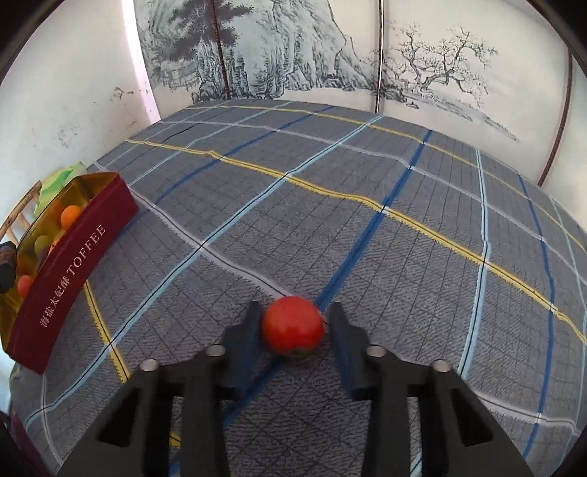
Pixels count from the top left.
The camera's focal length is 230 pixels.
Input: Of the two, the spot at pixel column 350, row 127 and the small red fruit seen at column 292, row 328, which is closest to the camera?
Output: small red fruit seen at column 292, row 328
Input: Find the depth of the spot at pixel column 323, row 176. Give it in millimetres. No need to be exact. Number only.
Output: 221
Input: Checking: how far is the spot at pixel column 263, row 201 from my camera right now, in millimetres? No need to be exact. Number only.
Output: 200
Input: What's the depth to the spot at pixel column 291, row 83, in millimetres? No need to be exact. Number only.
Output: 523
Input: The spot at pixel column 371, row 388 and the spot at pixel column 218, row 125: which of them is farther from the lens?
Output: spot at pixel column 218, row 125
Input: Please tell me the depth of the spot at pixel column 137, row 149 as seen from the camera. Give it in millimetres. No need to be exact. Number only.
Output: 356
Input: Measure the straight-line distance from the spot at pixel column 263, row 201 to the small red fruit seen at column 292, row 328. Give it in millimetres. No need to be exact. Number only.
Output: 131
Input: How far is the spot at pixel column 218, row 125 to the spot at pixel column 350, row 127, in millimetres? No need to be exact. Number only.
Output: 244
